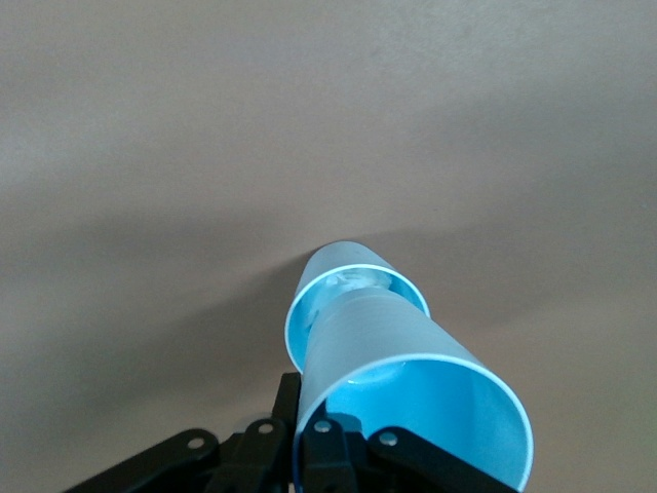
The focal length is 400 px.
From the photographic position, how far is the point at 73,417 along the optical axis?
0.298 meters

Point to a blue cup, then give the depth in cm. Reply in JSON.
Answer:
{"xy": [411, 401], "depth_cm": 18.9}

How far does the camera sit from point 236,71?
24.3 cm

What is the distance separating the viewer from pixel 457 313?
29.7 centimetres

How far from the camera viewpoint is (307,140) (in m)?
0.257

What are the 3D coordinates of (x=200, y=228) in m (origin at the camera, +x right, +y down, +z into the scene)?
(-0.087, -0.013, 0.265)

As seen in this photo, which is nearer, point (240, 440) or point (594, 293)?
point (240, 440)

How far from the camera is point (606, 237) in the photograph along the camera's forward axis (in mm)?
287

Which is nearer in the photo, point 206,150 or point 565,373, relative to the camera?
point 206,150

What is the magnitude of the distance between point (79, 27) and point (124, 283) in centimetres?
15.8

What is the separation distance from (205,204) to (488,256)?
0.200m

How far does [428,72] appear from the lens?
249 mm

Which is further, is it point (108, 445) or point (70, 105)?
point (108, 445)

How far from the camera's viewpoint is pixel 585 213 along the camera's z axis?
0.281m

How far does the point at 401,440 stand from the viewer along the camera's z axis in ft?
0.352

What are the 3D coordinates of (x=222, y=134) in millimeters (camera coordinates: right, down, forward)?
(-69, -72, 251)

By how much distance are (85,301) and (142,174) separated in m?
0.100

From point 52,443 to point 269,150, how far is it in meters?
0.280
